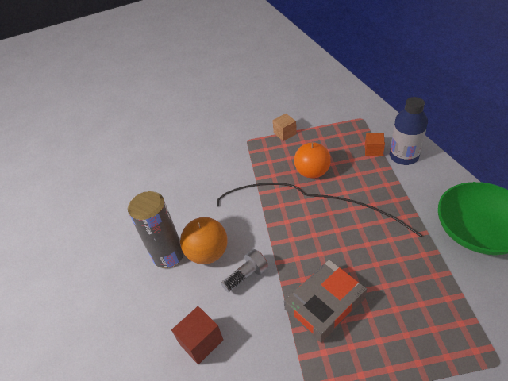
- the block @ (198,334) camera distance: 55.8 centimetres.
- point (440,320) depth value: 58.4 centimetres.
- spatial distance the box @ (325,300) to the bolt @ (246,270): 12.4 centimetres.
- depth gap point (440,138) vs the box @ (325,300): 131.4 centimetres.
